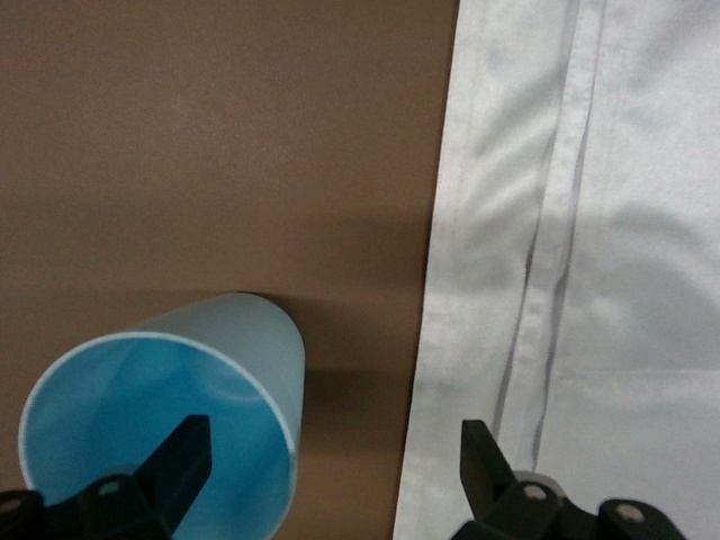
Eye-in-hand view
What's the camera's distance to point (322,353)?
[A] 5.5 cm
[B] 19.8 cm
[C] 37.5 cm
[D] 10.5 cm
B
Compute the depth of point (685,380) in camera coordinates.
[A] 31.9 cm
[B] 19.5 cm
B
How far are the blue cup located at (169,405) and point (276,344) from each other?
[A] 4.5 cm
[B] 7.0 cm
B
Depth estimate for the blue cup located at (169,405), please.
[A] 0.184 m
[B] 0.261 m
A
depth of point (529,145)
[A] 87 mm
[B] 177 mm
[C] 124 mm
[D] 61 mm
B
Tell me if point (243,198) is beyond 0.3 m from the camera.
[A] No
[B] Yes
A
